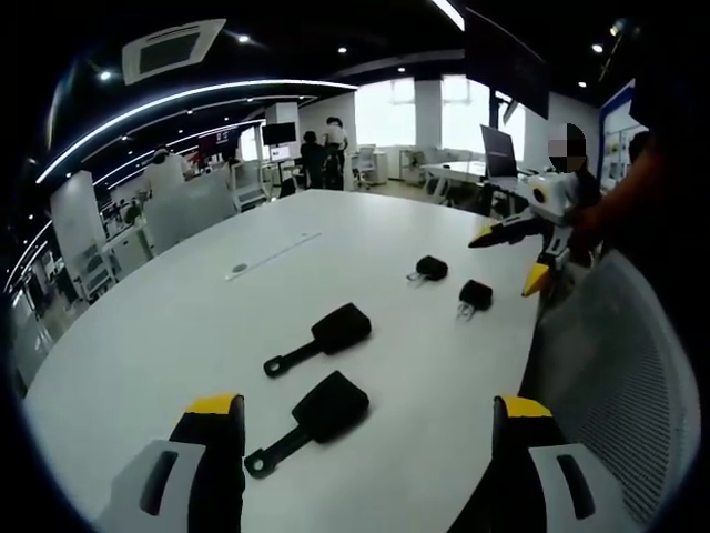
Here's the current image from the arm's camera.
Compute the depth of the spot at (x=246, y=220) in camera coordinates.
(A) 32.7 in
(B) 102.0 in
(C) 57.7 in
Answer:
A
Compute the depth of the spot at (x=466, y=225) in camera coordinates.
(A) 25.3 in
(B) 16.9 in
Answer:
A
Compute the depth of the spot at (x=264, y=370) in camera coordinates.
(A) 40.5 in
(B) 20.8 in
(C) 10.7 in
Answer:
C
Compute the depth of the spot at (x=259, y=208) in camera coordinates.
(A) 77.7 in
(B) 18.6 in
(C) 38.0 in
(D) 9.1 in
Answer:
C
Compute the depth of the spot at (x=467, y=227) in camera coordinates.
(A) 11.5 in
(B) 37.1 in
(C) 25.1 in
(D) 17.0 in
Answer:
C
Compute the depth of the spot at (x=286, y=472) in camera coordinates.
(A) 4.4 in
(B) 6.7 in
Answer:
B
